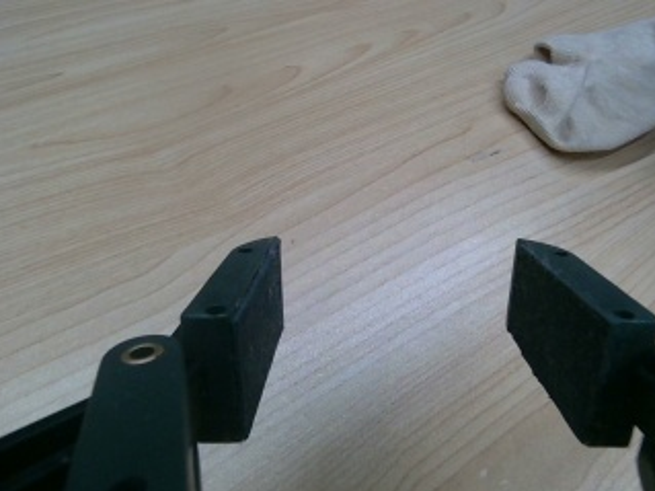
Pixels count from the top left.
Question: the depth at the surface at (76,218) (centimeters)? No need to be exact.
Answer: 19 cm or so.

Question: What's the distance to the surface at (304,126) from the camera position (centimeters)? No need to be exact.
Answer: I'd say 23 cm.

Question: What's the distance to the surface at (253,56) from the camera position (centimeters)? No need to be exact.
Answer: 27 cm from the camera.

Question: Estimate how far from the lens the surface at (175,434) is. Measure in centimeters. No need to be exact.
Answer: Depth: 5 cm.

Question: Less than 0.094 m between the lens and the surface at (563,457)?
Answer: no

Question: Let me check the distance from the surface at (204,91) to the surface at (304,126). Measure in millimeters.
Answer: About 62 mm, straight-line.

